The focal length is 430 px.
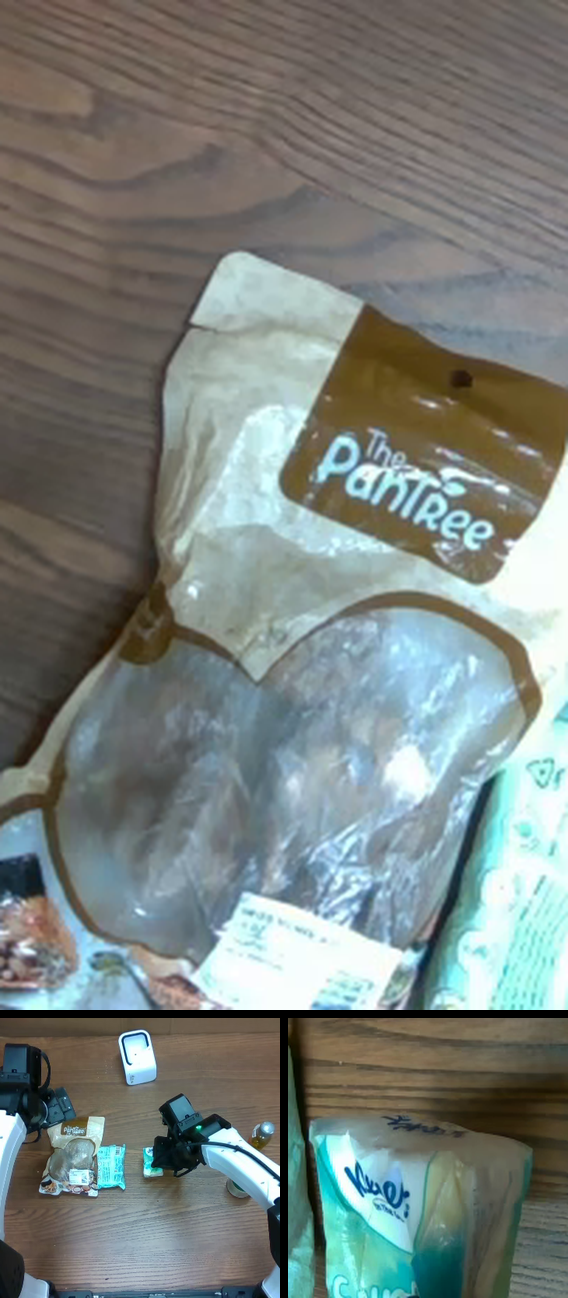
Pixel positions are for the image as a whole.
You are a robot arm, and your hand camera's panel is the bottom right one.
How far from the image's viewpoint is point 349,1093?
0.170 m

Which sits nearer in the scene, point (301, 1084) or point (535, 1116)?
point (535, 1116)

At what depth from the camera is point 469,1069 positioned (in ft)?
0.478

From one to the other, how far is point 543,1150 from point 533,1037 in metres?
0.037

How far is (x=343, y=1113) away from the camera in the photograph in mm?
173

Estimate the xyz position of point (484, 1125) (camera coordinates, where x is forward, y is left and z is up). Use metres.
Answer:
(0.149, -0.020, 0.011)

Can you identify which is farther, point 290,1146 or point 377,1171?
point 290,1146

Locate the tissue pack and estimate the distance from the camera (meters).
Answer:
(397, 1219), 0.090 meters

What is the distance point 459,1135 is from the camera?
4.11 inches

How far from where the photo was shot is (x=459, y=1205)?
0.082 meters

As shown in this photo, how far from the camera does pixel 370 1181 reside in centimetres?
9.5

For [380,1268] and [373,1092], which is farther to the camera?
[373,1092]

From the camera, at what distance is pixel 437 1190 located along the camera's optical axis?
0.083 meters

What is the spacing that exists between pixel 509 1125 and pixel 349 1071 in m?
0.066

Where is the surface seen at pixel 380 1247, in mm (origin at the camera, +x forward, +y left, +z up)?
(96, 10, -20)

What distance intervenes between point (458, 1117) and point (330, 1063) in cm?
5.6

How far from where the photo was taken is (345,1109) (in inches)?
6.78

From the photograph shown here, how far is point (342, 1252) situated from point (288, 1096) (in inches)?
3.32
